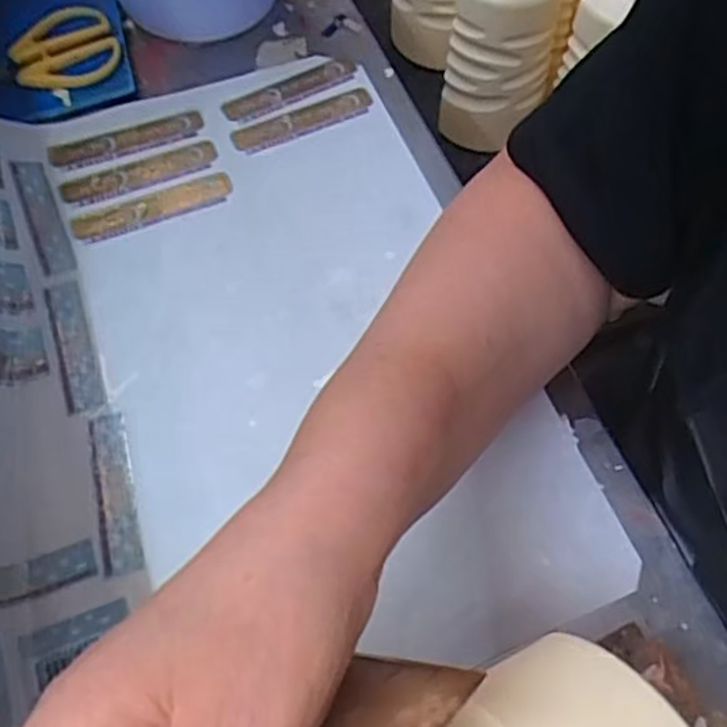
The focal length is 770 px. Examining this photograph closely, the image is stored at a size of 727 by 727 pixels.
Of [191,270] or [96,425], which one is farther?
[191,270]

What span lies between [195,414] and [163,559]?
7.5 centimetres

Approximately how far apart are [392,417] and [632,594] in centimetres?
18.5

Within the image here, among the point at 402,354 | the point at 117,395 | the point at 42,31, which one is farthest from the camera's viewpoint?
the point at 42,31

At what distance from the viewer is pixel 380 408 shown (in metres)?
0.241

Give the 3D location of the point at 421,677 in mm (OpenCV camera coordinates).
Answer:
(16, 86, 207)

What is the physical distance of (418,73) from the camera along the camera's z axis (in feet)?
2.959

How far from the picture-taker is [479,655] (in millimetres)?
338

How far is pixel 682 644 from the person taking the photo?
33.6cm

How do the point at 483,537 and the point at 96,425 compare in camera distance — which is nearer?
the point at 483,537

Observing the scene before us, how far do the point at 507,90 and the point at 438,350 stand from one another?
581 mm

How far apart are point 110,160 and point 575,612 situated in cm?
37.3

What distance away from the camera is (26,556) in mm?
372

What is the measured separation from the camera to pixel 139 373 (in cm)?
41.5

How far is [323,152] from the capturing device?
490 millimetres

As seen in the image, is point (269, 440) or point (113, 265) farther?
point (113, 265)

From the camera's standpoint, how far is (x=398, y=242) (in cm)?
45.0

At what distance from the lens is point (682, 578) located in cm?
35.1

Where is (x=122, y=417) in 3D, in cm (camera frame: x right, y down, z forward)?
(-12.0, 2.8, 40.6)

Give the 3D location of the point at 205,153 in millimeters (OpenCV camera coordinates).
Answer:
(-95, -128, 493)

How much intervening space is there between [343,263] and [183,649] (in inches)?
11.20

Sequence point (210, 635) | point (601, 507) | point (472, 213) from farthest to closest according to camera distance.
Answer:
point (601, 507), point (472, 213), point (210, 635)

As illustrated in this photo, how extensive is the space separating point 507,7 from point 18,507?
56.7 cm
